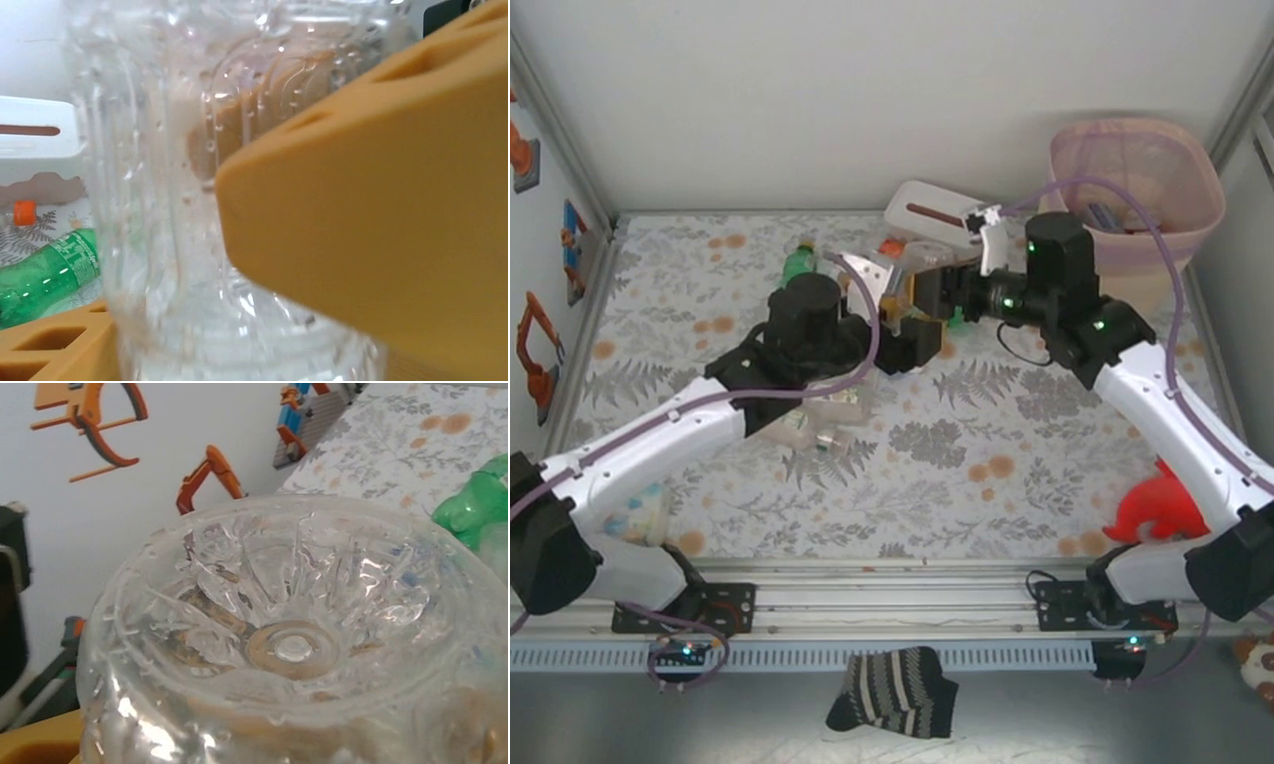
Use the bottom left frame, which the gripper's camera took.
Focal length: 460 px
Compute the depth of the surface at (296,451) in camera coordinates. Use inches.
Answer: 33.4 in
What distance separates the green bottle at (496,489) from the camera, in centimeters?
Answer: 42.8 cm
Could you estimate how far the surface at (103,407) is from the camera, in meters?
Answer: 0.658 m
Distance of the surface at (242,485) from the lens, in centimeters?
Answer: 81.6 cm
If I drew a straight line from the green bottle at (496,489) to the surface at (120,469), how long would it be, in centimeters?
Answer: 51.8 cm
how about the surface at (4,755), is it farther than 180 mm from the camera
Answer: nope
